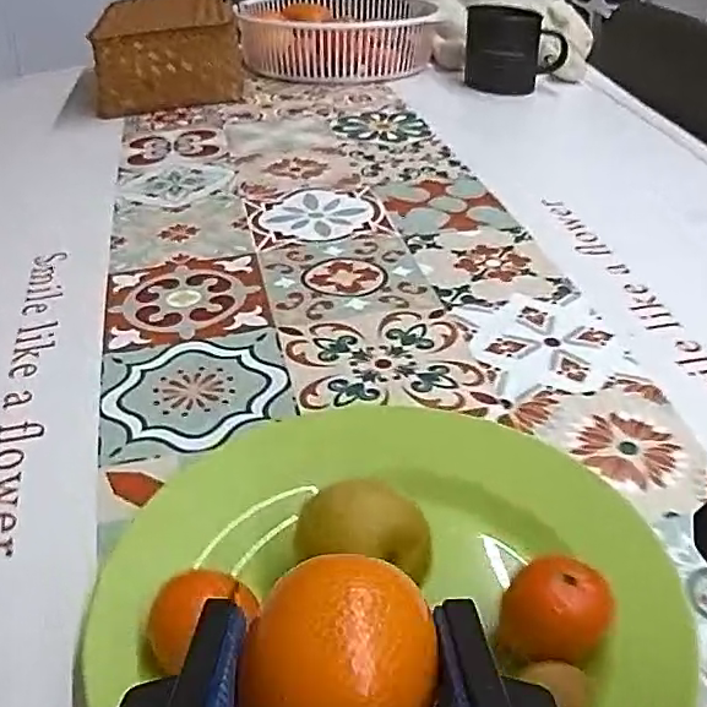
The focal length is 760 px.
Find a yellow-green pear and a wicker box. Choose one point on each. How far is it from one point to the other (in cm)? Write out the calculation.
Yellow-green pear: pixel (359, 526), depth ≈ 25.2 cm
Wicker box: pixel (169, 52), depth ≈ 69.8 cm
Offset in the image plane ≈ 46.1 cm
Depth offset = 69.8 - 25.2 = 44.6 cm
Distance = √(offset in the image plane² + depth offset²) = √(46.1² + 44.6²) = 64.1 cm
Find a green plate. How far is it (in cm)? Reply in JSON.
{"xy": [638, 578], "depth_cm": 26.9}
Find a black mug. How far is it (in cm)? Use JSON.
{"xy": [504, 48], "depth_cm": 74.2}
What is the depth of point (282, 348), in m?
0.41
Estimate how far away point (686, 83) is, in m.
0.74
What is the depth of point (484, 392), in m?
0.38
